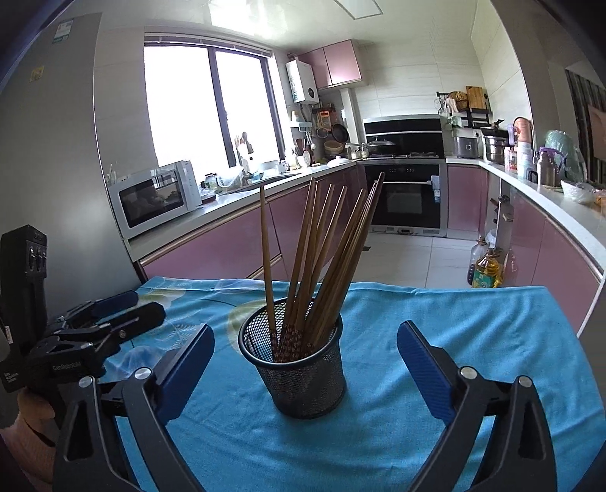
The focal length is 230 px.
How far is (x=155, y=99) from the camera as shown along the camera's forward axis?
3.401ft

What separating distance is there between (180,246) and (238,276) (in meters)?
0.34

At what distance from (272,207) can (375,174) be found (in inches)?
54.45

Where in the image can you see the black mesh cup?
[299, 374]

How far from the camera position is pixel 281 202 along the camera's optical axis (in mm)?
1283

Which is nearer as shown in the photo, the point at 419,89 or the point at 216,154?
the point at 216,154

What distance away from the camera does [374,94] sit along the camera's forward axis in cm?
212.1

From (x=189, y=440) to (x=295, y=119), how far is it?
2.54m

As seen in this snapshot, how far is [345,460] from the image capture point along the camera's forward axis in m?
0.15

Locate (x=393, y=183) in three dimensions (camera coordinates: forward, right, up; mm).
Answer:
(2053, 862, 761)

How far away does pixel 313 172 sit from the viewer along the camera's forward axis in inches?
61.65

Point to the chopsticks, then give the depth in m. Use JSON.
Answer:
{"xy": [322, 257], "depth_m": 0.218}

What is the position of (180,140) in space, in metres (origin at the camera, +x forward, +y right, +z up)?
(1.311, -0.879, 0.860)

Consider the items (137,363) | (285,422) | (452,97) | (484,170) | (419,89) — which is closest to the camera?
(285,422)

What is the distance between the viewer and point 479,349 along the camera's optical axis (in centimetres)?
20.7

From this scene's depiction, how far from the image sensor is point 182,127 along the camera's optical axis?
4.261 feet

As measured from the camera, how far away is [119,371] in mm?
267

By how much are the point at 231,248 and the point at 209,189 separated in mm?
754

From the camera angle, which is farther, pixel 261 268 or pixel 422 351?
pixel 261 268
